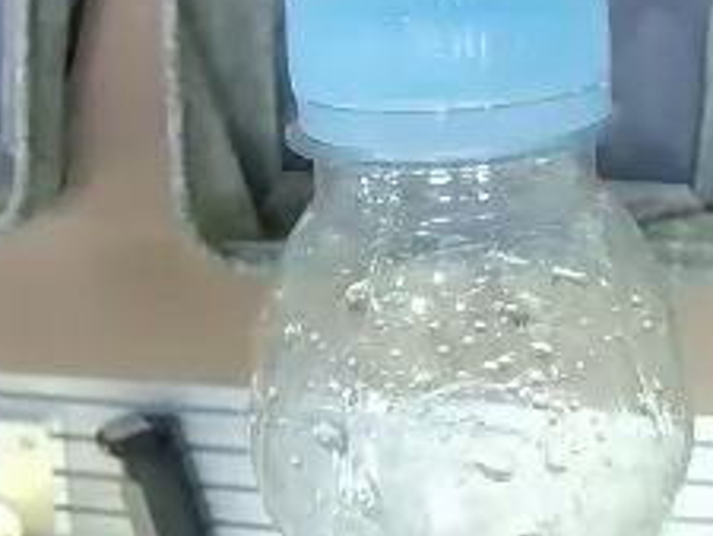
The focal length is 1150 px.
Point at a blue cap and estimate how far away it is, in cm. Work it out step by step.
Location: (454, 52)
Edges: (290, 60), (610, 48)
Apparent span = sqrt((610 - 290)**2 + (60 - 48)**2) = 320 px
Real span ~ 2.9 cm
Distance from the camera = focal length * real span / apparent span = 1150 * 2.9 / 320 = 10.4 cm
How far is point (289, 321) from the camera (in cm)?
10.2
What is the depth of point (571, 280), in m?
0.100
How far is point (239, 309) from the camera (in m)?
0.610
